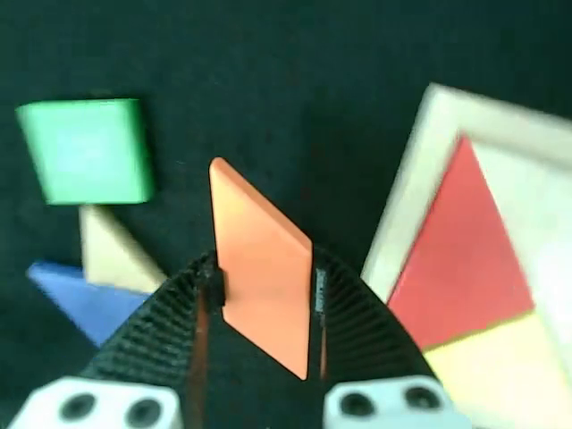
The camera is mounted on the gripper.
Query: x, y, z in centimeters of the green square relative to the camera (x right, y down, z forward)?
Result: (-7.0, -2.0, 14.7)
